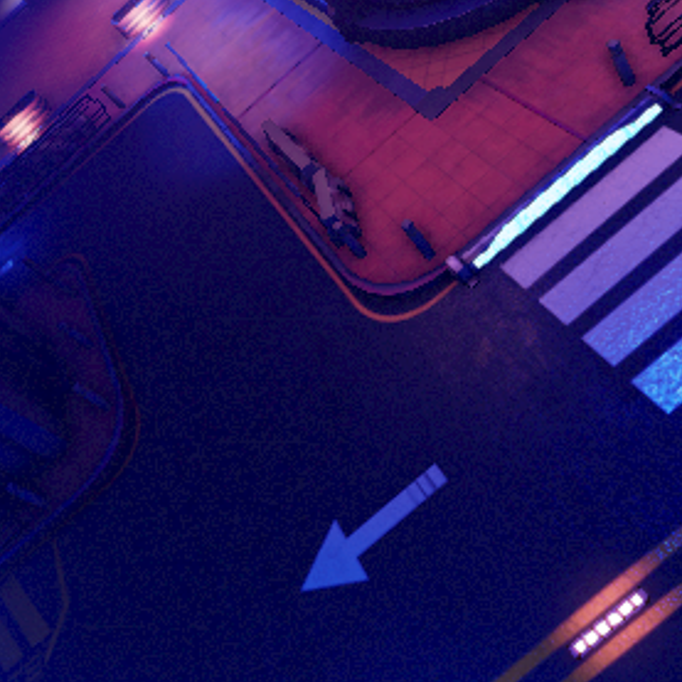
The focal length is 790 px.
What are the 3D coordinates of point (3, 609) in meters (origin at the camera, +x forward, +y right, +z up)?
(16.72, -6.97, -5.34)

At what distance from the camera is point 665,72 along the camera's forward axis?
14.5m

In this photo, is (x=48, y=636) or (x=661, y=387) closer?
(x=661, y=387)

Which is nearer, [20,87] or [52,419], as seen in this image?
[52,419]

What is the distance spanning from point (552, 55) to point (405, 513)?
9.59 m

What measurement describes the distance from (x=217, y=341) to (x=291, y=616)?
605 cm

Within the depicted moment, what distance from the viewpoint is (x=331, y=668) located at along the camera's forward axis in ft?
42.0

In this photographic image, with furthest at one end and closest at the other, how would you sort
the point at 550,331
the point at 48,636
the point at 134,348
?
the point at 134,348, the point at 48,636, the point at 550,331

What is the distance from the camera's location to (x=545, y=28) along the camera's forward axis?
1657 centimetres

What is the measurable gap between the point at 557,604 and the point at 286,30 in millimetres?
16652

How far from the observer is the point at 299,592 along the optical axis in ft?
44.7

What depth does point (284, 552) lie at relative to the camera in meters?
14.1

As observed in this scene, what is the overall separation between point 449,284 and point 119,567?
8.25 metres

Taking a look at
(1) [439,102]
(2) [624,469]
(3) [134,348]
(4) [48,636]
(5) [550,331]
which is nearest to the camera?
(2) [624,469]

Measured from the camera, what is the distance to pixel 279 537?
561 inches

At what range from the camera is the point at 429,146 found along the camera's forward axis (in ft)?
54.5

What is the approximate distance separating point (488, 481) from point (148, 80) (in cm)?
1820

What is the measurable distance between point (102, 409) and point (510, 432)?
931 cm

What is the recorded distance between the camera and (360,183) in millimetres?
17137

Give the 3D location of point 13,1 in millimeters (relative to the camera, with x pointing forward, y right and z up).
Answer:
(37291, -17206, 17802)

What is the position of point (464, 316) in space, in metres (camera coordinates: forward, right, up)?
(14.47, 2.11, 0.56)

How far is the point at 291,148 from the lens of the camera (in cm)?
1751

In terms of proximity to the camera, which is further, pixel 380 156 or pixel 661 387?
pixel 380 156
